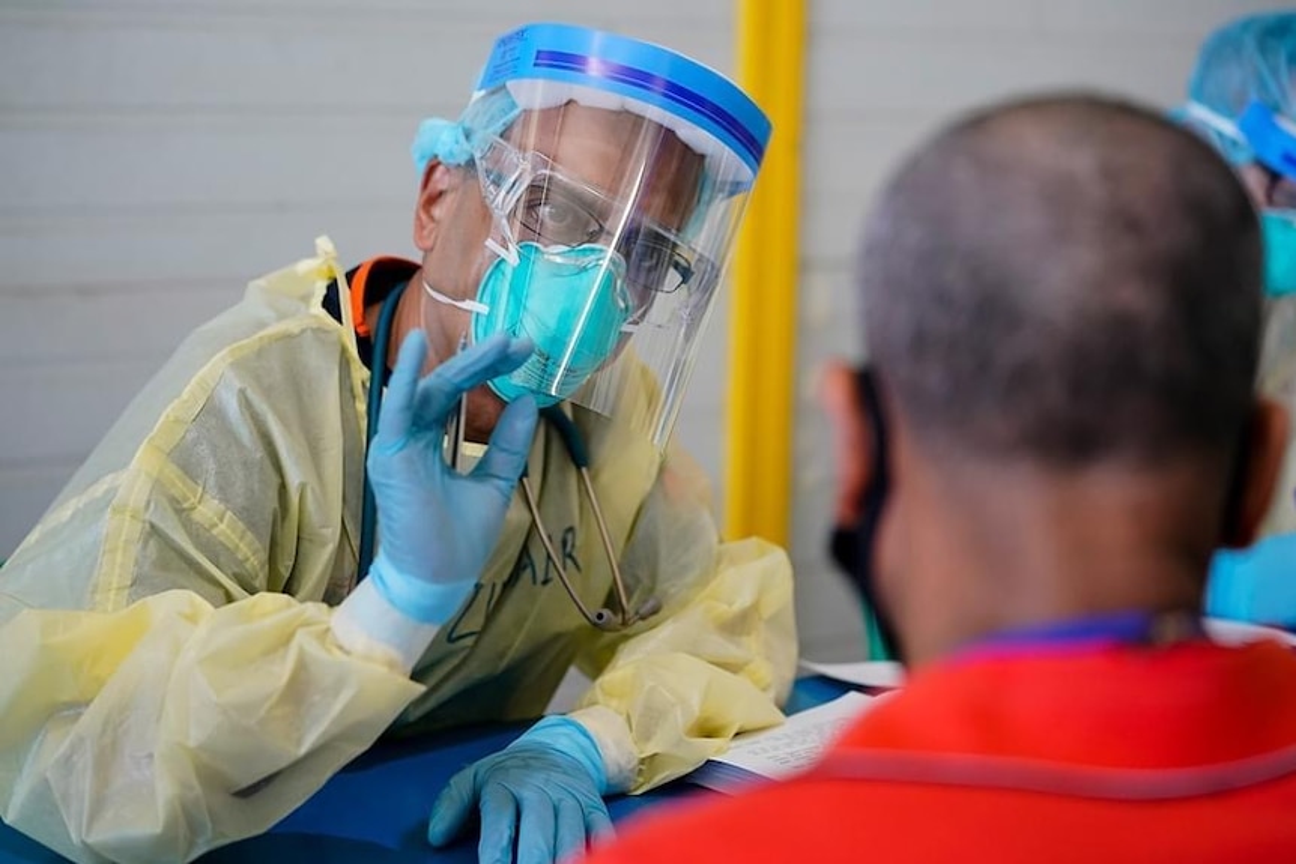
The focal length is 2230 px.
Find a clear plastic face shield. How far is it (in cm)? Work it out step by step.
Location: (602, 214)
Edge pixels: (590, 30), (611, 412)
Span in pixels = √((611 − 590)² + (412 − 30)²) = 383 px
True span ≈ 22.5 cm
Distance from the camera = focal length × true span ÷ span in pixels = 2230 × 22.5 ÷ 383 = 131.0 cm
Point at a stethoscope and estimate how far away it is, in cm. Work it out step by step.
Location: (528, 490)
Edge pixels: (372, 376), (651, 616)
Span in pixels = √((651 − 372)² + (616 − 376)²) = 368 px
True span ≈ 24.0 cm
Distance from the camera = focal length × true span ÷ span in pixels = 2230 × 24.0 ÷ 368 = 145.4 cm
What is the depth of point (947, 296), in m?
0.899
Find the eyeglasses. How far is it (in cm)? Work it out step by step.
Location: (587, 220)
Edge pixels: (475, 160), (707, 286)
Span in pixels = √((707 − 475)² + (286 − 160)²) = 264 px
True span ≈ 15.5 cm
Distance from the camera = focal length × true span ÷ span in pixels = 2230 × 15.5 ÷ 264 = 130.9 cm
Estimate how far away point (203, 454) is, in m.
1.270
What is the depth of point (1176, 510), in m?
0.896
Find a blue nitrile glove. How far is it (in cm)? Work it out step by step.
Location: (435, 493)
Edge pixels: (417, 619), (468, 349)
Span in pixels = √((468 − 417)² + (619 − 349)²) = 275 px
True span ≈ 14.7 cm
Distance from the camera = focal length × true span ÷ span in pixels = 2230 × 14.7 ÷ 275 = 119.2 cm
